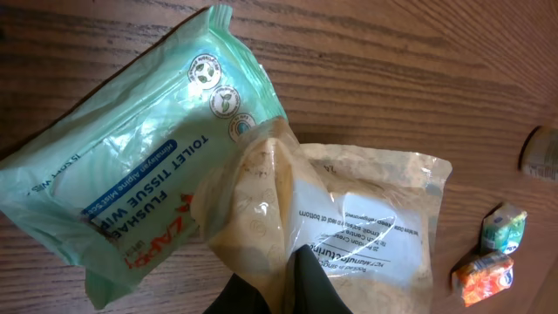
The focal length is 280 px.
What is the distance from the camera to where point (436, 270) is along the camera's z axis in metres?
0.351

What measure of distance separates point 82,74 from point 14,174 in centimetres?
4.5

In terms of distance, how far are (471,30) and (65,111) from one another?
0.947ft

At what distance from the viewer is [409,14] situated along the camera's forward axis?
0.194 meters

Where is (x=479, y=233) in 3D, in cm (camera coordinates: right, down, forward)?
(27.5, 10.5, 38.7)

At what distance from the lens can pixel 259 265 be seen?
0.072 metres

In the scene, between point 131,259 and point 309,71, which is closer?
point 131,259

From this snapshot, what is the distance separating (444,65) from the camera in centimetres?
23.0

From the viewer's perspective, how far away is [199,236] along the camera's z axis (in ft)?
0.534

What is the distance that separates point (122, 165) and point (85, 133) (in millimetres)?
16

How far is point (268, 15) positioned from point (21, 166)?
0.121m

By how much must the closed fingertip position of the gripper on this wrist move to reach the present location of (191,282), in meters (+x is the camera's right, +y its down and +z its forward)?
(-0.053, 0.042, 0.076)

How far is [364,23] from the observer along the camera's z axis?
6.95 inches

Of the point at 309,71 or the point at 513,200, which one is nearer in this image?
the point at 309,71

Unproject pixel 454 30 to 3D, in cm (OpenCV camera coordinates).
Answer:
(13.9, -10.1, 22.3)

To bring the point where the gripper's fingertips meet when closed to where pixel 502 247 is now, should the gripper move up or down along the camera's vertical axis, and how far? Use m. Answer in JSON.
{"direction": "down", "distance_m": 0.088}

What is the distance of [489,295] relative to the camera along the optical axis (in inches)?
14.64

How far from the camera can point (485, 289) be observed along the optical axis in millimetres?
368

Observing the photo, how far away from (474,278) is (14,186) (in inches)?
18.07

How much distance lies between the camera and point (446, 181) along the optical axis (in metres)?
0.293

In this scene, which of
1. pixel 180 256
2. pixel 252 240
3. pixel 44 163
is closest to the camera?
pixel 252 240

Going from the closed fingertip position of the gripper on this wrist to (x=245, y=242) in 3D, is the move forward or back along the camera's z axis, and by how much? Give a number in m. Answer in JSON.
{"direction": "back", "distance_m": 0.022}

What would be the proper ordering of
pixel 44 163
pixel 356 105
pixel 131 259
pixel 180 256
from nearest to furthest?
pixel 44 163 → pixel 131 259 → pixel 180 256 → pixel 356 105

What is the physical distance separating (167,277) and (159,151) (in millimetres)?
88

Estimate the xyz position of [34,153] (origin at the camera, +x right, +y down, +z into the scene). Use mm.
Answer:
(-83, -1, 94)

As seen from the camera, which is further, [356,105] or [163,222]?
[356,105]

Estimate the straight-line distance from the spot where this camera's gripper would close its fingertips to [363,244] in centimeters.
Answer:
4.5
